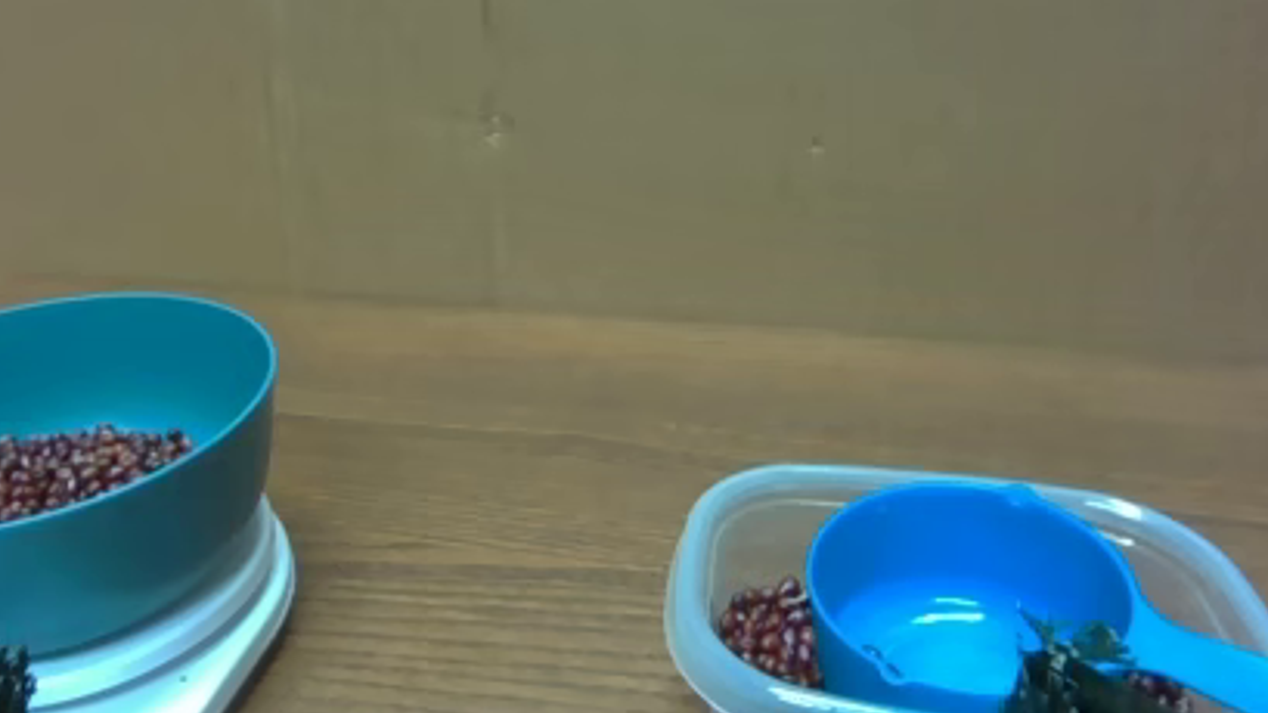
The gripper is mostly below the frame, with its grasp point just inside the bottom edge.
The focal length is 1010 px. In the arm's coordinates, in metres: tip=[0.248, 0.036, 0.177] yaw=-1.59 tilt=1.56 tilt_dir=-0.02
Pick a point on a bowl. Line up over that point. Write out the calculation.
Bowl: pixel (137, 361)
Going straight down, the gripper lands: below the picture
Gap right in the picture ≈ -0.164 m
Gap up in the picture ≈ 0.301 m
Picture right, in the arm's axes = (cos(yaw), sin(yaw)) = (cos(-1.59), sin(-1.59)) = (-0.019, -1.000)
Picture up, in the arm's axes = (-sin(yaw), cos(yaw)) = (1.000, -0.019)
Move = gap right · picture right + gap up · picture up = -0.164 · (-0.019, -1.000) + 0.301 · (1.000, -0.019) = (0.304, 0.158) m
Target = tip + move = (0.248, 0.036) + (0.304, 0.158) = (0.552, 0.194) m
Length of the move = √(0.304² + 0.158²) = 0.343 m
Lined up already (within 0.02 m)? 0.343 ≥ 0.02, so no
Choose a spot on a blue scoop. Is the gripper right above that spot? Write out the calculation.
Blue scoop: pixel (944, 556)
Going straight down, the gripper lands: below the picture
Gap right in the picture ≈ 0.134 m
Gap up in the picture ≈ 0.195 m
Picture right, in the arm's axes = (cos(yaw), sin(yaw)) = (cos(-1.59), sin(-1.59)) = (-0.019, -1.000)
Picture up, in the arm's axes = (-sin(yaw), cos(yaw)) = (1.000, -0.019)
Move = gap right · picture right + gap up · picture up = 0.134 · (-0.019, -1.000) + 0.195 · (1.000, -0.019) = (0.192, -0.138) m
Target = tip + move = (0.248, 0.036) + (0.192, -0.138) = (0.440, -0.102) m
Length of the move = √(0.192² + (-0.138)²) = 0.236 m
Lined up (within 0.02 m)? 0.236 ≥ 0.02, so no
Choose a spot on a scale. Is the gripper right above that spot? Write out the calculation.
Scale: pixel (131, 702)
Going straight down, the gripper lands: below the picture
Gap right in the picture ≈ -0.128 m
Gap up in the picture ≈ 0.167 m
Picture right, in the arm's axes = (cos(yaw), sin(yaw)) = (cos(-1.59), sin(-1.59)) = (-0.019, -1.000)
Picture up, in the arm's axes = (-sin(yaw), cos(yaw)) = (1.000, -0.019)
Move = gap right · picture right + gap up · picture up = -0.128 · (-0.019, -1.000) + 0.167 · (1.000, -0.019) = (0.169, 0.125) m
Target = tip + move = (0.248, 0.036) + (0.169, 0.125) = (0.417, 0.161) m
Length of the move = √(0.169² + 0.125²) = 0.210 m
Lined up (within 0.02 m)? 0.210 ≥ 0.02, so no
